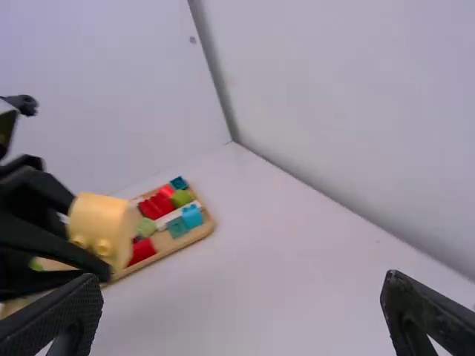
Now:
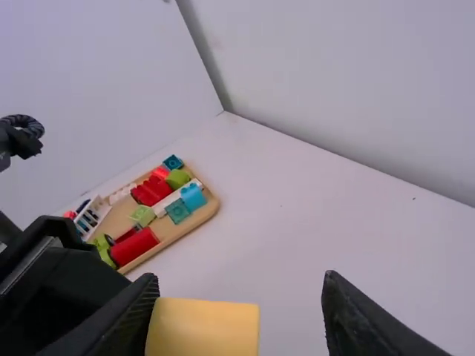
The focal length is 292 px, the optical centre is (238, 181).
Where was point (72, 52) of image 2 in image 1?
[105, 76]
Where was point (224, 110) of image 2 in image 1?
[232, 140]
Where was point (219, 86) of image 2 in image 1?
[230, 118]
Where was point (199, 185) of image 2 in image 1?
[198, 207]
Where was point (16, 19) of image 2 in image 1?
[64, 46]
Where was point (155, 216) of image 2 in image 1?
[156, 229]
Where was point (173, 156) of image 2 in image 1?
[179, 177]
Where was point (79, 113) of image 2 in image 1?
[102, 129]
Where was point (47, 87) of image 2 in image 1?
[79, 103]
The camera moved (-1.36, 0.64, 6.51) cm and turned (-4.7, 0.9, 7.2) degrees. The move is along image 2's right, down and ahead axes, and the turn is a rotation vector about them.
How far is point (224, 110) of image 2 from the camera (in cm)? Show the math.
Same point in image 1: (232, 140)
Lens distortion: small
With the camera's turn undone = (232, 140) rotated by (4.7, -0.9, -7.2) degrees = (221, 117)
Parallax in y = 117 - 110 = 7 px, too small to triangulate
Depth by eye ≈ 86.9 cm
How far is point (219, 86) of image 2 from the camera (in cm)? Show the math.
Same point in image 1: (230, 118)
Lens distortion: small
With the camera's turn undone = (230, 118) rotated by (4.7, -0.9, -7.2) degrees = (216, 94)
Parallax in y = 94 - 86 = 8 px, too small to triangulate
Depth by eye ≈ 86.2 cm
